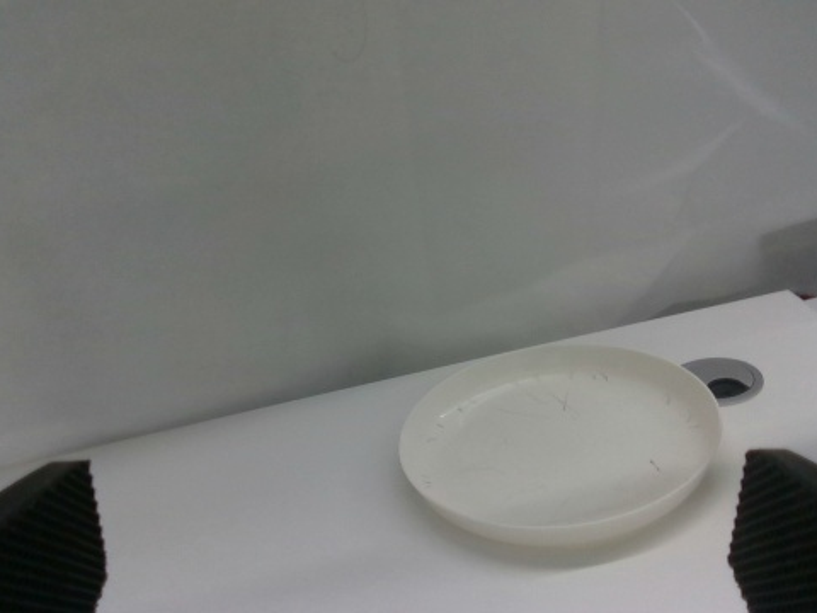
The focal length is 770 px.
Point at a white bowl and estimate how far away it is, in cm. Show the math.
Position in the image: (562, 438)
Opposite edges: (399, 446), (719, 446)
Apparent size = 719 − 399 = 320 px
Physical size ≈ 17.6 cm
Distance = focal length × physical size ÷ apparent size = 770 × 17.6 ÷ 320 = 42.4 cm
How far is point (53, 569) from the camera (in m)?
0.106
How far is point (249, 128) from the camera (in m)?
0.520
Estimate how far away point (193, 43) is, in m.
0.494
